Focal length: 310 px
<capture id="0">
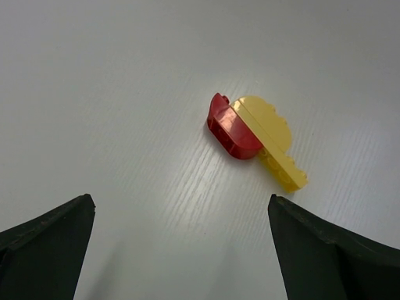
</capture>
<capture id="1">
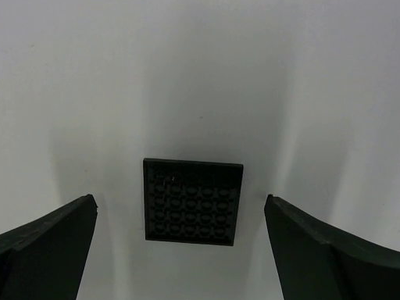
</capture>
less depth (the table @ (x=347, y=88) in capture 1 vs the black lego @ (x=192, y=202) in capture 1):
table
